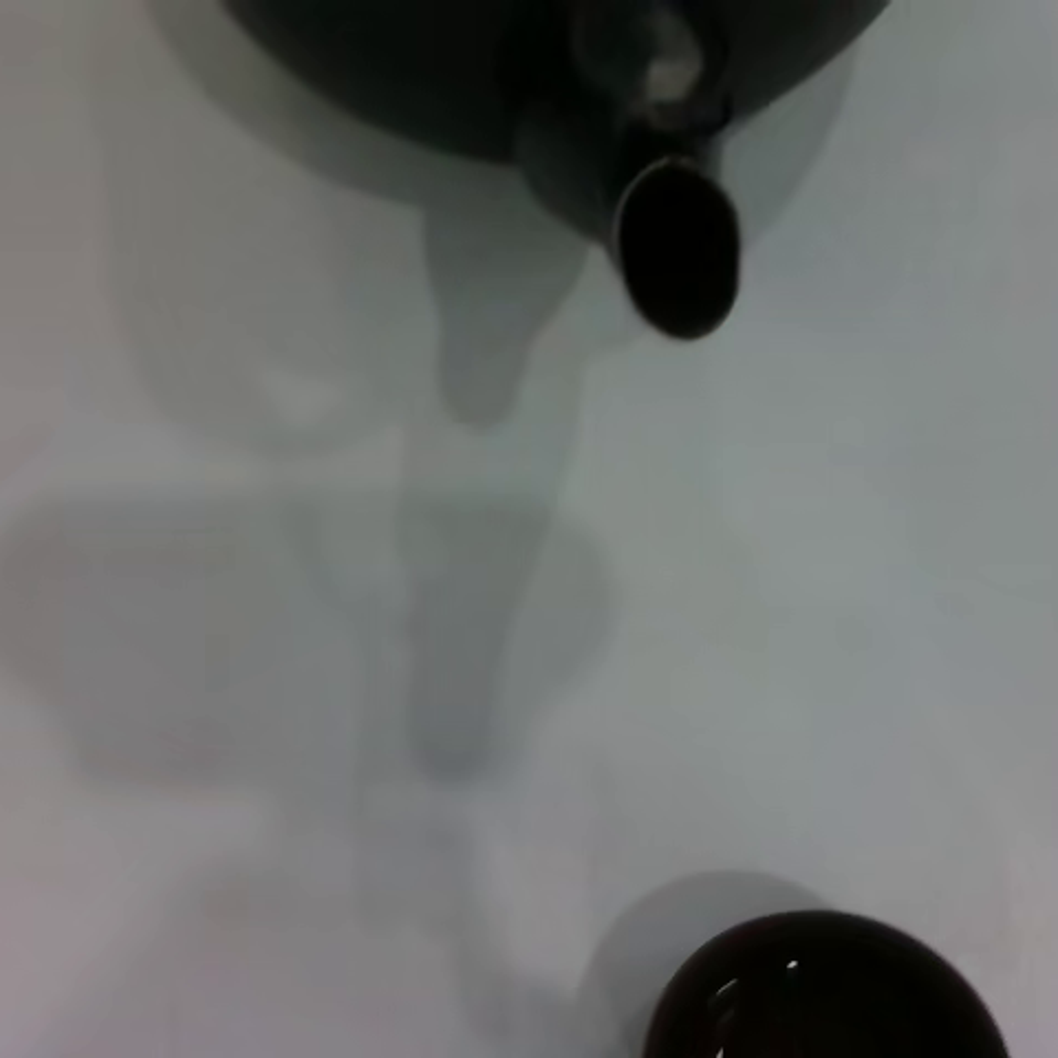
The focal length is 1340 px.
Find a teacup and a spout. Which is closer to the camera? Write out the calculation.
Teacup: at (818, 1001), depth ≈ 19.3 cm
Spout: at (677, 232), depth ≈ 14.1 cm
Depths: 14.1 < 19.3
Answer: spout
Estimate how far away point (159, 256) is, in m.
0.227
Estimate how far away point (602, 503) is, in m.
0.215
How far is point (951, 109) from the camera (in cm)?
22.1
